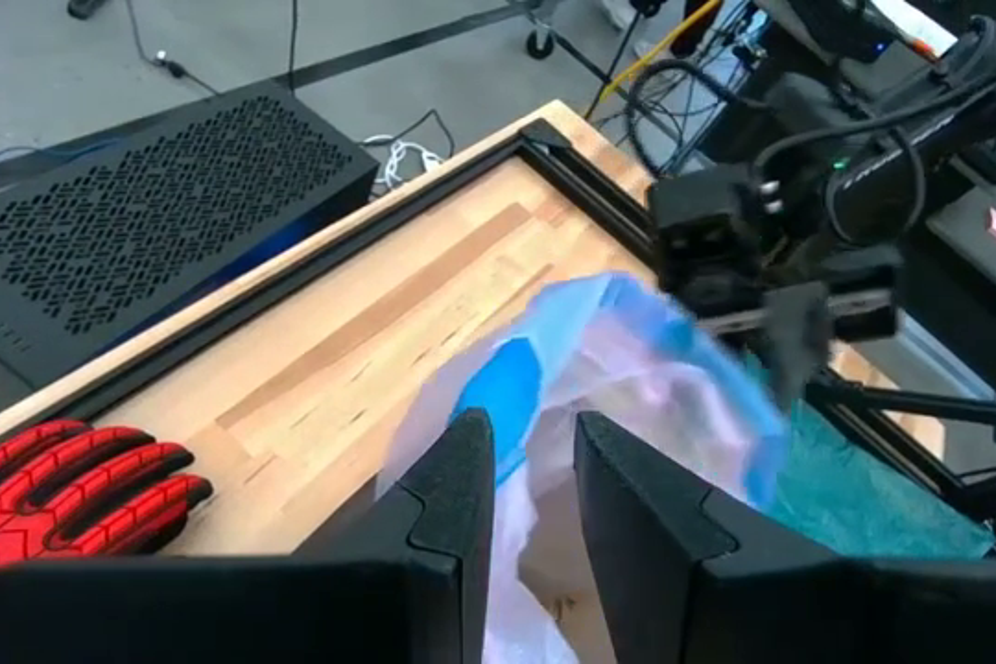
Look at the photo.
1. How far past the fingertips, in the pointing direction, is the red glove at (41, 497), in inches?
7.9 in along the approach axis.
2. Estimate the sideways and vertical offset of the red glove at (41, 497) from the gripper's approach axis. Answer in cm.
You'd move 27.6 cm to the left and 15.4 cm down.
